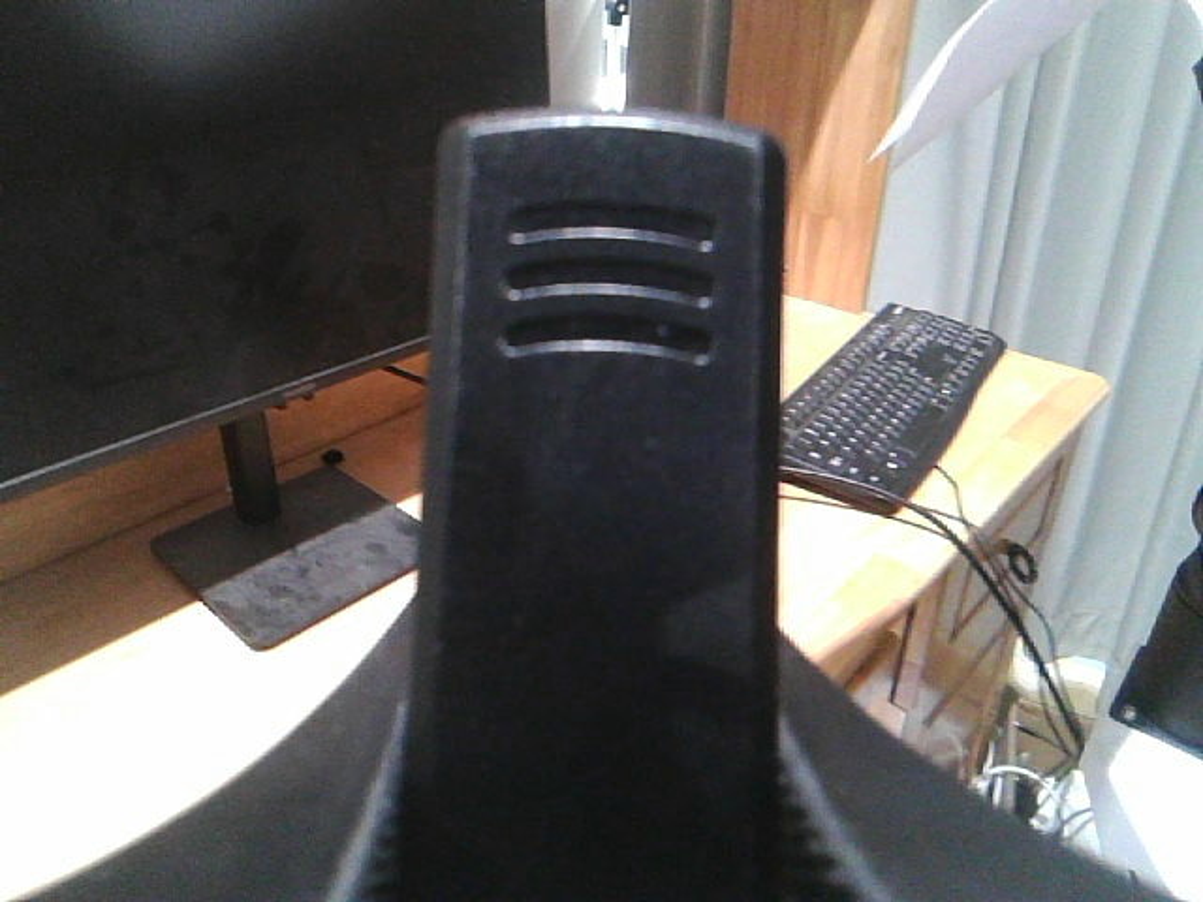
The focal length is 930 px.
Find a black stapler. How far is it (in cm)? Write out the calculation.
Location: (602, 527)
Edges: (423, 504), (774, 508)
Size in pixels = sqrt((774 - 423)**2 + (508 - 504)**2) = 351 px
True size ~ 3.0 cm
Distance from the camera = focal length * true size / size in pixels = 930 * 3.0 / 351 = 7.9 cm
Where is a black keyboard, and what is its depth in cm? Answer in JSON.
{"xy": [895, 397], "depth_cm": 94.9}
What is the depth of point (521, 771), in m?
0.073
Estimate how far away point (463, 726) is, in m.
0.075
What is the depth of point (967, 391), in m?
0.971
